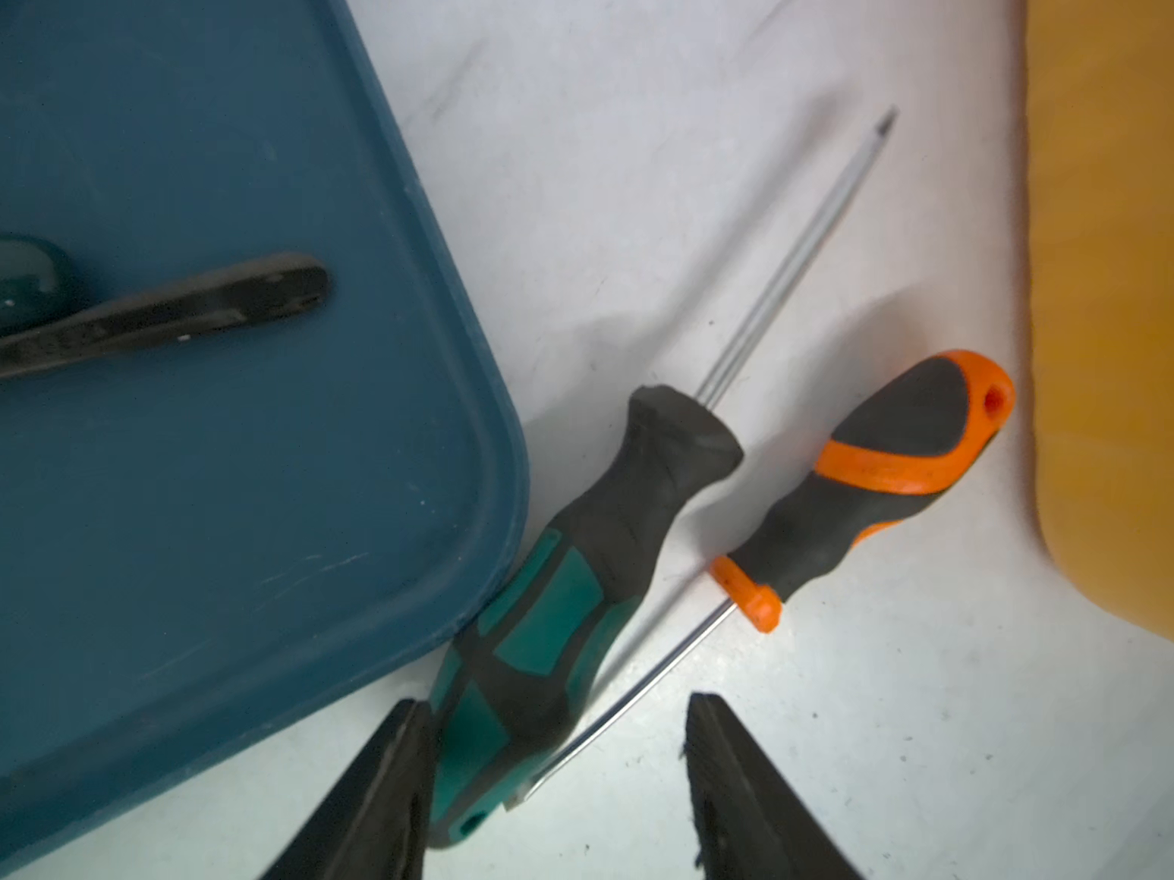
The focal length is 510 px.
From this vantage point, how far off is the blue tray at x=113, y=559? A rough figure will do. about 102 mm
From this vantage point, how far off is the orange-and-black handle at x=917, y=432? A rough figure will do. about 112 mm
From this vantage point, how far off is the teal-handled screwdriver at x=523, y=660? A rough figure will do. about 94 mm
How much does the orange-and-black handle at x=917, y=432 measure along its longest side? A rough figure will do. about 75 mm
